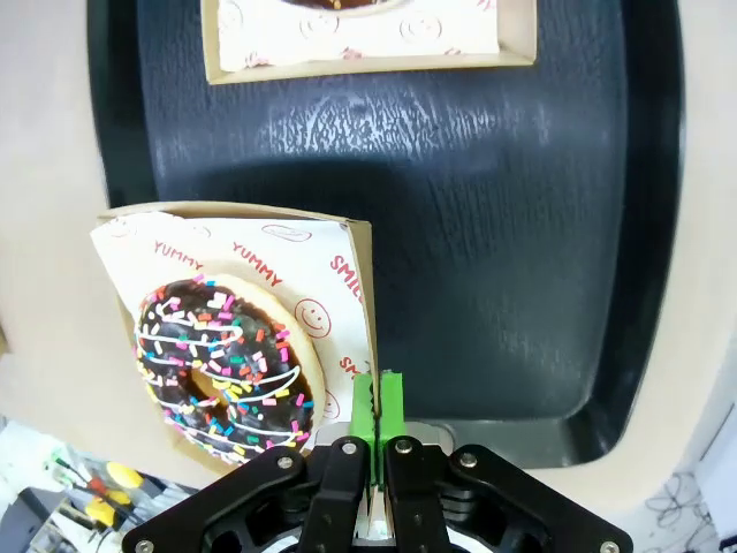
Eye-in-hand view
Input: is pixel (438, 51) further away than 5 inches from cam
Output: yes
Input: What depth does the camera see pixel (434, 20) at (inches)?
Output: 5.8 inches
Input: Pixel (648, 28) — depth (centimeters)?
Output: 12.8 centimeters
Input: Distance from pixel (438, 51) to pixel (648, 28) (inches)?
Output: 3.8 inches
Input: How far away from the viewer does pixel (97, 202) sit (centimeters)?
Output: 22.8 centimeters
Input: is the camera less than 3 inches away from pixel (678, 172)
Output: no
